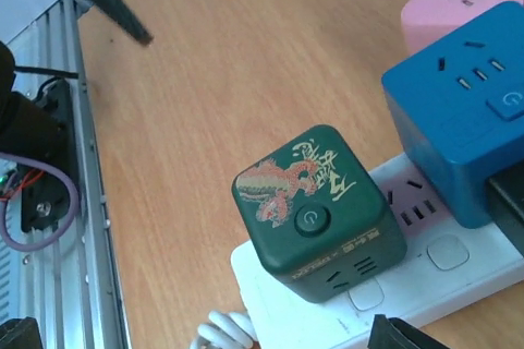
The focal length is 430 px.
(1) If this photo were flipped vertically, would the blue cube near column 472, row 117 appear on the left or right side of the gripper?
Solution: Right
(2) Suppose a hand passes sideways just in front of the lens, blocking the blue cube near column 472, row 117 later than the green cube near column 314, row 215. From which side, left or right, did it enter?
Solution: Left
